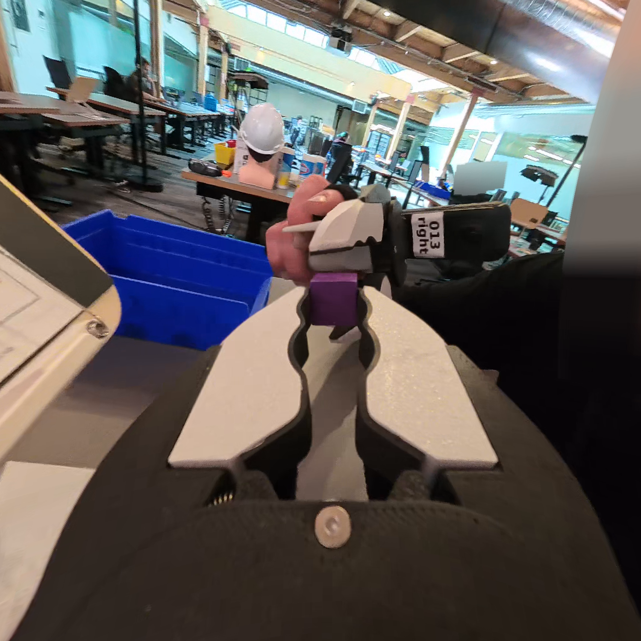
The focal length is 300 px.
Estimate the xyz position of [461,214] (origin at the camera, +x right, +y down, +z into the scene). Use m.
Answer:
(0.113, -0.085, 0.234)

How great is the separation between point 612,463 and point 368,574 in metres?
0.373

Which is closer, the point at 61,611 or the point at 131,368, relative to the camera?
the point at 61,611

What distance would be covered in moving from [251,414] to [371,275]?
16.8 cm

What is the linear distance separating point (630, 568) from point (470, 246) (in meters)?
0.316

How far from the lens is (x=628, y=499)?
0.862 feet

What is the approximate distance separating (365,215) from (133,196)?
3.872 meters

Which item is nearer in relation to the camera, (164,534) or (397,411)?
(164,534)

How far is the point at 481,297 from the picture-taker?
0.426m

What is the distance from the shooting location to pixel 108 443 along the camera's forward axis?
31.2 cm

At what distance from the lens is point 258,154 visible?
153.2 cm

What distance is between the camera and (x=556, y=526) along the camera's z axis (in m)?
0.051

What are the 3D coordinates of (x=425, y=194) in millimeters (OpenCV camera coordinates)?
(1466, -1756, 4102)

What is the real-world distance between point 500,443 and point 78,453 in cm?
36.7

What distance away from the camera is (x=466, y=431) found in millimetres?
67

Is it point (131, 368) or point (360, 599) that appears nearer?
point (360, 599)

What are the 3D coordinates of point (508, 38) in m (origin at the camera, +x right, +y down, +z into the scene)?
(2.135, -3.187, 3.257)

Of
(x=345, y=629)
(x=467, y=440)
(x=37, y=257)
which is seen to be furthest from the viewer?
(x=37, y=257)

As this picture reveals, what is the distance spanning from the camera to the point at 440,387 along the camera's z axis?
78mm

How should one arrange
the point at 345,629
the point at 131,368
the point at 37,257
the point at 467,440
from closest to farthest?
the point at 345,629
the point at 467,440
the point at 37,257
the point at 131,368

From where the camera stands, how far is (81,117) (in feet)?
8.604

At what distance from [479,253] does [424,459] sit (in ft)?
0.722

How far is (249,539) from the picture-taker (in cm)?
4.9
